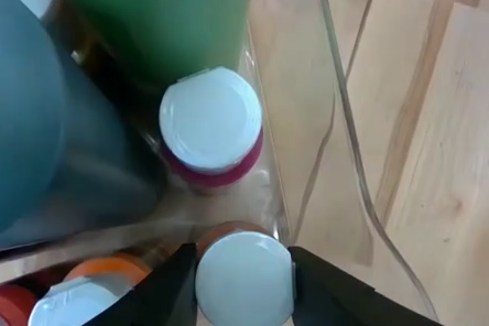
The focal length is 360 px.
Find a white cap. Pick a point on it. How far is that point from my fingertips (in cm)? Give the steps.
Where the fingertips would meet: at (243, 260), depth ≈ 11.0 cm
White cap: at (210, 106), depth ≈ 9.1 cm
Ahead = object depth − fingertip depth = 9.1 − 11.0 = -1.9 cm
Right of the fingertips ≈ -1.0 cm
Down from the fingertips ≈ -4.3 cm
Distance = √(ahead² + right² + down²) = √((-1.9)² + (-1.0)² + (-4.3)²) = 4.8 cm
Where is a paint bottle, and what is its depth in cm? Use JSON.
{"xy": [4, 163], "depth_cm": 5.6}
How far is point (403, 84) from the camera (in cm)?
19.6
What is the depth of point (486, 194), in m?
0.195
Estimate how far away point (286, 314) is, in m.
0.091
